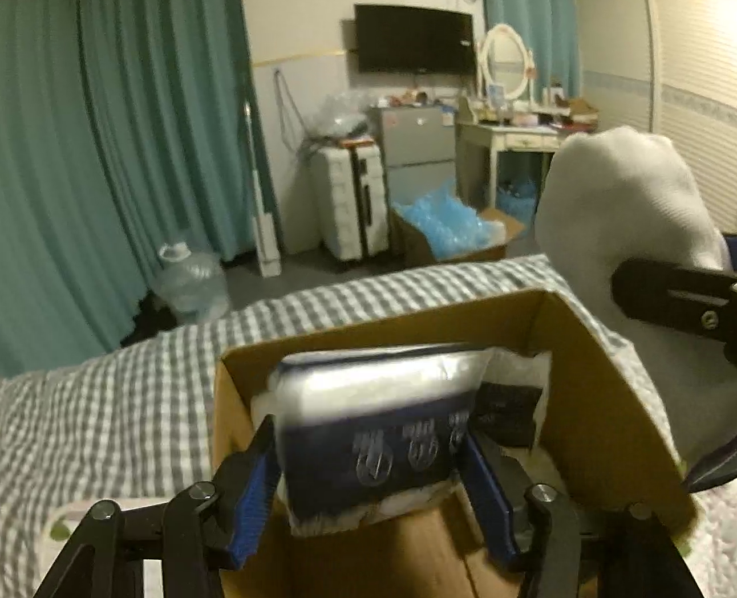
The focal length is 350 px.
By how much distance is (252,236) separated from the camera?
1.98m

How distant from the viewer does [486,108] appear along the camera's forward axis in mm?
1753

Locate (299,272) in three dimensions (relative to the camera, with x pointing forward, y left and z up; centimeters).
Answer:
(187.4, 36.9, 14.7)

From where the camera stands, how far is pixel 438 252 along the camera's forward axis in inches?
55.30

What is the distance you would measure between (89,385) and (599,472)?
50.2 centimetres

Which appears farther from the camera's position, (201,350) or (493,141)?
(493,141)

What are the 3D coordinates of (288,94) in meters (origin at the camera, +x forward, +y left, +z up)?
(1.617, 0.414, 1.097)

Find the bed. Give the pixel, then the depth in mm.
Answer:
(84, 407), 285 mm

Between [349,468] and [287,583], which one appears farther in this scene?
[287,583]

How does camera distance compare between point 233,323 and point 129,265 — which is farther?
point 129,265

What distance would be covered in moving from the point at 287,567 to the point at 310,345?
0.14m

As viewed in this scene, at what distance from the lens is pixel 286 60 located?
151.7 cm

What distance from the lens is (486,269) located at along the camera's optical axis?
0.44 m

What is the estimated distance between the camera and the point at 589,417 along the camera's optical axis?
0.18m

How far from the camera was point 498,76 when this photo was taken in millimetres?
1785

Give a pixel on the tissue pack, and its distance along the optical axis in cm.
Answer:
(375,424), 9.1 cm

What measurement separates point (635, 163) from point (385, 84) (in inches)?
78.90

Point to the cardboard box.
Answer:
[614, 407]

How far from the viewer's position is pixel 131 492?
0.21 m

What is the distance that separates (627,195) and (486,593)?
228 mm
